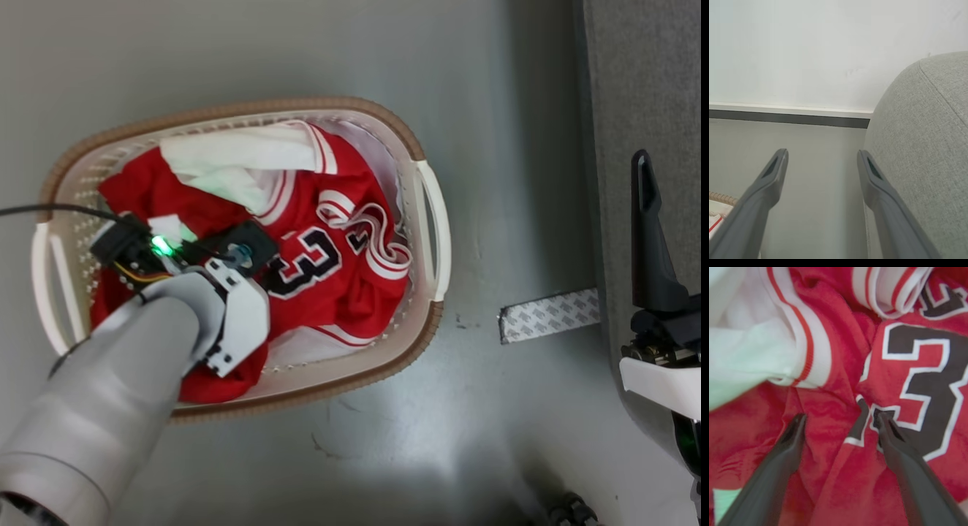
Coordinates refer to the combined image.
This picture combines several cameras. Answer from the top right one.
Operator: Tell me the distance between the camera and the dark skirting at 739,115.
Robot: 611 mm
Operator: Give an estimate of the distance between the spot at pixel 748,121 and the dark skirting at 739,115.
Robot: 46 mm
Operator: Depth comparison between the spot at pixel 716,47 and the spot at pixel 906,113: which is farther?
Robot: the spot at pixel 716,47
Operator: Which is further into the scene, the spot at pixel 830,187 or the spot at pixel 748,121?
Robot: the spot at pixel 748,121
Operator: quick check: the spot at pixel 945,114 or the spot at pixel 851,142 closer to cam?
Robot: the spot at pixel 945,114
